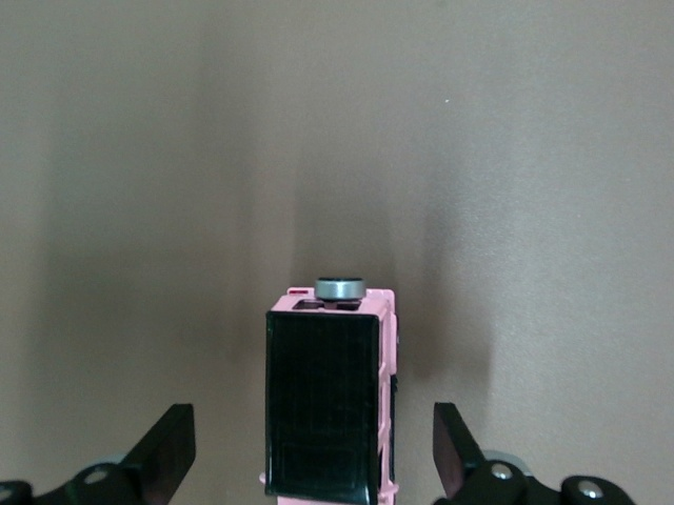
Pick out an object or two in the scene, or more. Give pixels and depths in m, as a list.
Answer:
- jeep (330, 394): 0.142 m

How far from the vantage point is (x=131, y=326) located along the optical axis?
0.219 meters

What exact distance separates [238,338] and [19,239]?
0.472ft

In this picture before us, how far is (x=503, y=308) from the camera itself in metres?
0.184

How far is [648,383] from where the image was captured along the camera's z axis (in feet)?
0.567

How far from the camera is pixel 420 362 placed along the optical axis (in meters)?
0.191

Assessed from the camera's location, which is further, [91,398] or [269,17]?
[91,398]

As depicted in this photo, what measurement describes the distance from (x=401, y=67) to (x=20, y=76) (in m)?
0.215

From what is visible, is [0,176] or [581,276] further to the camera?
[0,176]

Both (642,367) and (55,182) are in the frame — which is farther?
(55,182)

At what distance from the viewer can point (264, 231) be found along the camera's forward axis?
0.671ft

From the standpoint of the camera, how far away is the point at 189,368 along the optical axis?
21.3 cm

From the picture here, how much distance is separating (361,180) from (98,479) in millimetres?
149

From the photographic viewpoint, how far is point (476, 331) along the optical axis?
0.610 feet

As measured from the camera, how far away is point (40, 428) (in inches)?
9.08

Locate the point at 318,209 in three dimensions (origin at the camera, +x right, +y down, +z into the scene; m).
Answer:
(-0.011, -0.023, 0.199)

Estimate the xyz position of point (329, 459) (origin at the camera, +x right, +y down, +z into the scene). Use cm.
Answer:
(-0.4, 7.1, 14.2)

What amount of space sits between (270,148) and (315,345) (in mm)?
108
